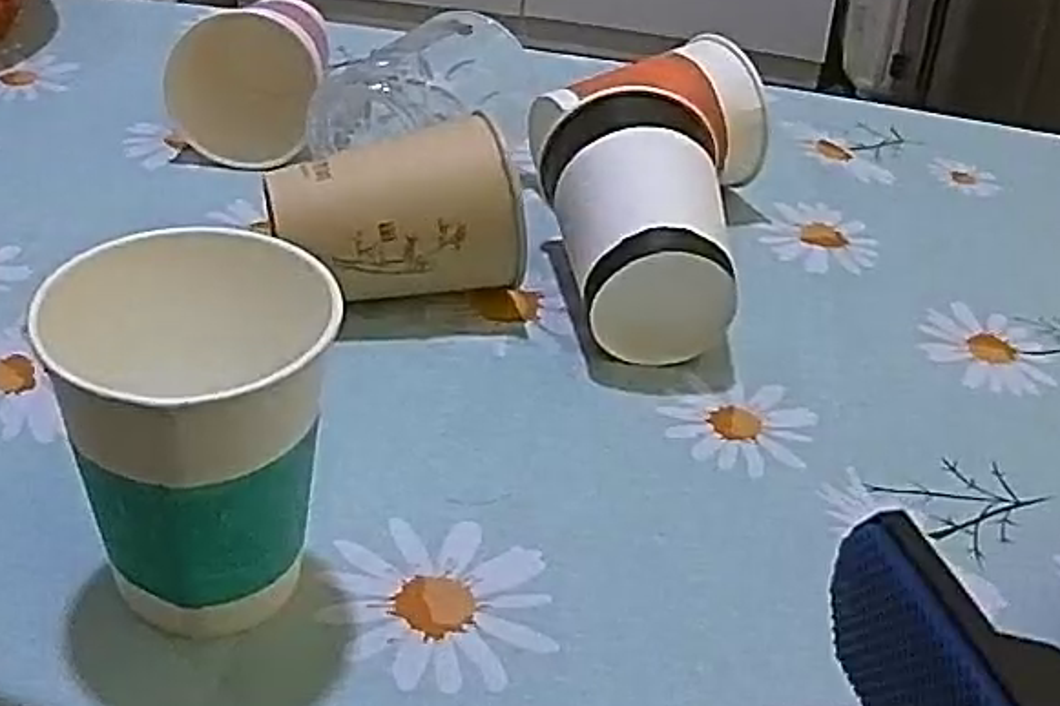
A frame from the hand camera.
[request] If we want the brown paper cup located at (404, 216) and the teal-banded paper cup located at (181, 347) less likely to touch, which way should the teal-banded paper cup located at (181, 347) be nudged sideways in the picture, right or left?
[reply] Left
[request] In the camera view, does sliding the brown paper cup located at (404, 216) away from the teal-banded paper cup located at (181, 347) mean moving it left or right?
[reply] Right
